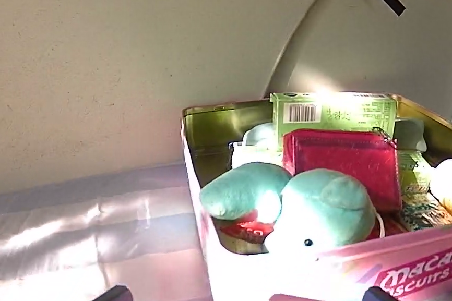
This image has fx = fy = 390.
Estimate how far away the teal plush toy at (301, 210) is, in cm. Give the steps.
Real size ≈ 11.3 cm
Opposite edges: (200, 200), (375, 218)
Size in pixels = √((375 - 200)² + (218 - 200)²) = 176 px
Distance from the camera = focal length × real size / size in pixels = 390 × 11.3 / 176 = 25.0 cm
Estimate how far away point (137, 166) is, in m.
0.478
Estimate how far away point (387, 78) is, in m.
0.532
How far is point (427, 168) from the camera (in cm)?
36.1
